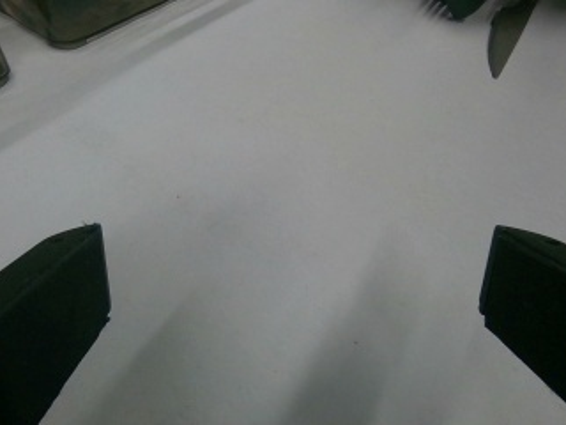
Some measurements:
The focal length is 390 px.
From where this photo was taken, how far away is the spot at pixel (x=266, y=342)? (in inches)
4.8 inches.
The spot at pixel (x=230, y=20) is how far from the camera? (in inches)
8.8 inches.
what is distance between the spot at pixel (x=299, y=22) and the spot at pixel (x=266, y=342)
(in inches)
7.7 inches.
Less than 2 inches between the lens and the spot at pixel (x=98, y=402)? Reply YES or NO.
NO.
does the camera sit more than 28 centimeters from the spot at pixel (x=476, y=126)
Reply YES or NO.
NO.
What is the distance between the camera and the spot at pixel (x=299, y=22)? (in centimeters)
23.7 centimeters.
